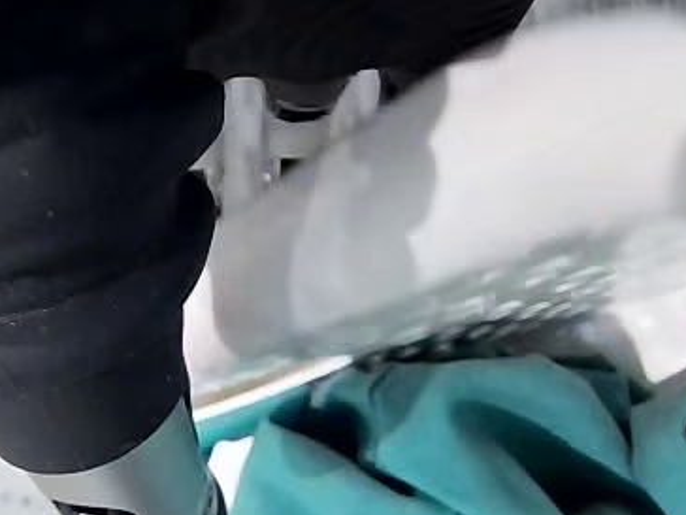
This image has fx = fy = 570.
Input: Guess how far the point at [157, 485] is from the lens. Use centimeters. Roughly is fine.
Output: roughly 7 cm
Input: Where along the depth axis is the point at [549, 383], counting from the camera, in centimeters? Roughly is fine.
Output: roughly 14 cm
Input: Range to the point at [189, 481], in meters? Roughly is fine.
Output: roughly 0.08 m
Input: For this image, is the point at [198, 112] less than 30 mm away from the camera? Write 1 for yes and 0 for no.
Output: 0
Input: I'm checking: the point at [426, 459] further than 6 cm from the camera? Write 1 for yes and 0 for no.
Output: 1
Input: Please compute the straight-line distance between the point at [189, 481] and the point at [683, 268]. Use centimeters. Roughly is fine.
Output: roughly 11 cm
